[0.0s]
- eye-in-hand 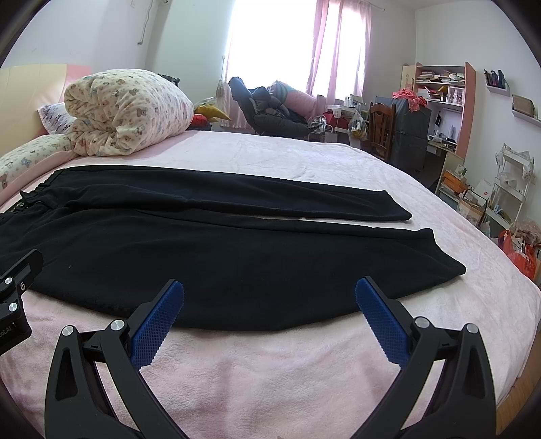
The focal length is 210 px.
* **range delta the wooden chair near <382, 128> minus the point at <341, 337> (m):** 1.44
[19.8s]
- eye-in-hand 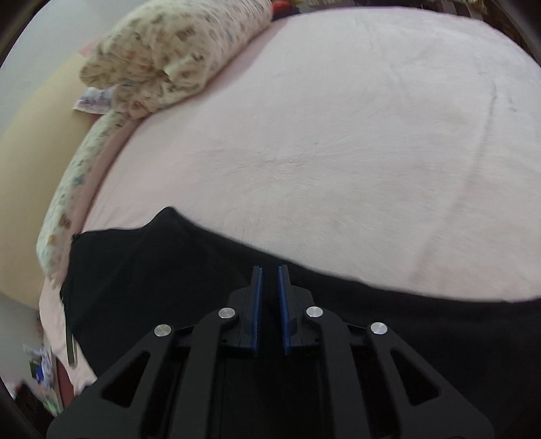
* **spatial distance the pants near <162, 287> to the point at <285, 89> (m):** 0.31
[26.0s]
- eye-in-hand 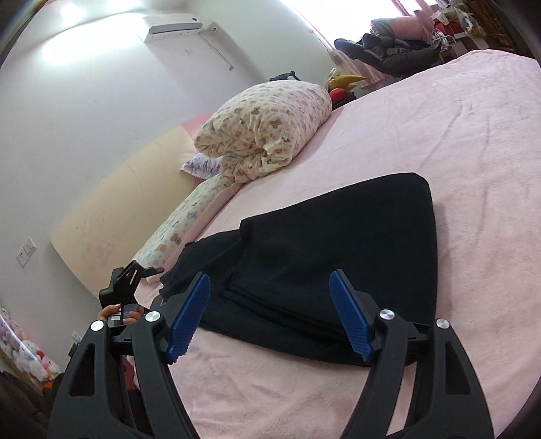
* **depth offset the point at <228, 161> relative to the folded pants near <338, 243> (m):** 0.72
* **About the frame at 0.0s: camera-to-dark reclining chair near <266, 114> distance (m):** 1.51
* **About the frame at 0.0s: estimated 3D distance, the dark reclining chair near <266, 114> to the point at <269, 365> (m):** 1.67
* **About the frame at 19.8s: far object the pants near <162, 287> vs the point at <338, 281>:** pants near <162, 287>
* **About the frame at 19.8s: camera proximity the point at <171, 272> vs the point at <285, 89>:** point at <171, 272>
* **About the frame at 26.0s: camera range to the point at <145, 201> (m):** 1.05
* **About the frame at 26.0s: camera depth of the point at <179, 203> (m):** 1.17
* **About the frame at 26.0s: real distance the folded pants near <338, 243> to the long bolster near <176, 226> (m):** 0.68
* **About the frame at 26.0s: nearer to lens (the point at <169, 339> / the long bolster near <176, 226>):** point at <169, 339>
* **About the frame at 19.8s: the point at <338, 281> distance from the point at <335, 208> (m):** 0.06
